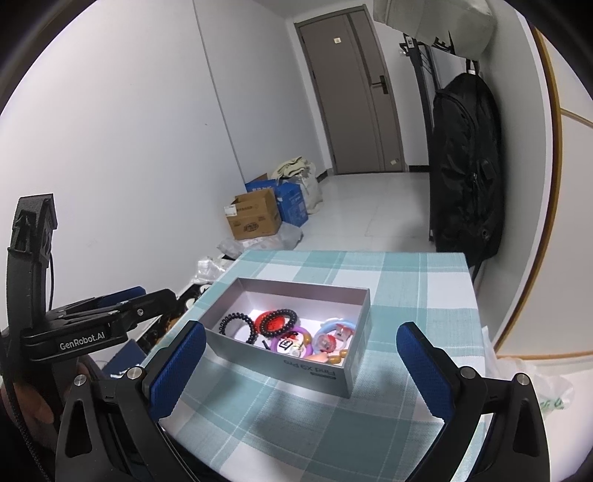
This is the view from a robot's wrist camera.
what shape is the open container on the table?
it's rectangular with low, straight sides.
Please tell me whether the spot at column 290, row 210 or the spot at column 291, row 63 is farther from the camera.
the spot at column 291, row 63
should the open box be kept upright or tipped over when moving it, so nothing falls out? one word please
upright
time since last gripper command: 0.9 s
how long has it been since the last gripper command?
0.9 seconds
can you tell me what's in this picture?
a gripper is reaching over a table with a checked cloth, where an open grey box holds beaded bands and other colourful bits, with a door and some cardboard boxes in the background.
How far back from the lens is the spot at column 198, row 351? I need it in meters.
approx. 0.1 meters
